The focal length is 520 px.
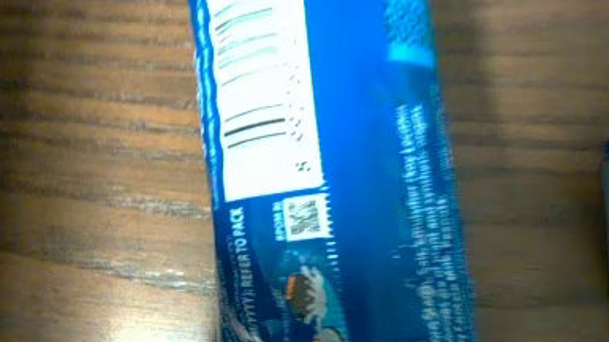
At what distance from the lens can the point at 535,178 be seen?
110 mm

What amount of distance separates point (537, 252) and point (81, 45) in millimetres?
117

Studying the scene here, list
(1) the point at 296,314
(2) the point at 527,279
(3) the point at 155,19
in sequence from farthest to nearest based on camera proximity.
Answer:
(3) the point at 155,19 > (2) the point at 527,279 > (1) the point at 296,314

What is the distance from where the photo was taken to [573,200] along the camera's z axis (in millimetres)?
108

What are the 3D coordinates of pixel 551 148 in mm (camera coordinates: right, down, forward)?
(55, -5, 111)

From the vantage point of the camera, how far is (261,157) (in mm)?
78

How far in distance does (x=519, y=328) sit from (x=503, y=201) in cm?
2.8

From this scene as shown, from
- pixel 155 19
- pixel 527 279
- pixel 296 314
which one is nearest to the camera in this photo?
pixel 296 314

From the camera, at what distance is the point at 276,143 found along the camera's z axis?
7.7 cm

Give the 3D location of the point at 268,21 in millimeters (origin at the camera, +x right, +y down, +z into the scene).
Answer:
(-5, -22, 79)

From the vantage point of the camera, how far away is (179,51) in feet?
0.413

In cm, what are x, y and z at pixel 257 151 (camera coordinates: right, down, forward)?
(-0.7, -0.3, 7.8)

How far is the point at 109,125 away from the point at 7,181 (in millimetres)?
28

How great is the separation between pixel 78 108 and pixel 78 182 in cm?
1.8

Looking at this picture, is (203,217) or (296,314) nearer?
(296,314)

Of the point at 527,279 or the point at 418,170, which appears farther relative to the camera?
the point at 527,279

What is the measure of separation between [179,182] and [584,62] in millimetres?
96

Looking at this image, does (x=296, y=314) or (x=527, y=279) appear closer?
(x=296, y=314)

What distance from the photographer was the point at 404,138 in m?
0.078

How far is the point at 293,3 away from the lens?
79 mm

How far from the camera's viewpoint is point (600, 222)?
0.107m

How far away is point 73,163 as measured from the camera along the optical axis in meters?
0.125
